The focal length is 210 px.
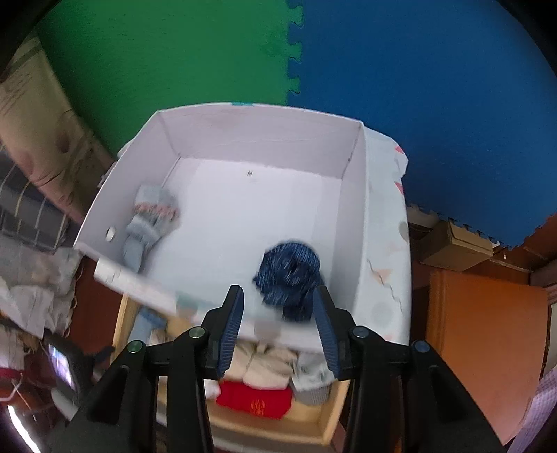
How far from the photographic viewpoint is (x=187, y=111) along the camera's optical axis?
243 mm

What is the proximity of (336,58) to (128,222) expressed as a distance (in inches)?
16.51

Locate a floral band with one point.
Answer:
(150, 217)

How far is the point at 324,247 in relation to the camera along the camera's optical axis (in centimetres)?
27.2

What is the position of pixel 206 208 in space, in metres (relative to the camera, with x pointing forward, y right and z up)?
(0.299, -0.102, 0.041)

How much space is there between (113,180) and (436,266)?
3.223ft

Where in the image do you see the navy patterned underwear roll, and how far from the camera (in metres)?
(288, 273), 0.225 metres

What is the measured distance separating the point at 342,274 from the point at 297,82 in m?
0.35

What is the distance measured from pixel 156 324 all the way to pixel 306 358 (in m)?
0.28

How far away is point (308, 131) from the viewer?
246mm

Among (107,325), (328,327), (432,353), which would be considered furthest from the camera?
(107,325)

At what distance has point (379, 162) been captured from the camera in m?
0.33

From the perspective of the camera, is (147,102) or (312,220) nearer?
(312,220)

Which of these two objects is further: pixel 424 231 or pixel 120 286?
pixel 424 231

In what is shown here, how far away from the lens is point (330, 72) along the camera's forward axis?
0.29 m

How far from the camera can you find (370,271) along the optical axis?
26.0 centimetres

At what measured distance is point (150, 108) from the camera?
41.1 centimetres

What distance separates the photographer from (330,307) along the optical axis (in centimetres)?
9.4

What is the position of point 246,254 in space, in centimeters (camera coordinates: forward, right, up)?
(27.3, -3.9, -2.3)

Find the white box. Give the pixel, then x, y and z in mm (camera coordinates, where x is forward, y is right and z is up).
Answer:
(258,146), at (289, -27, 129)
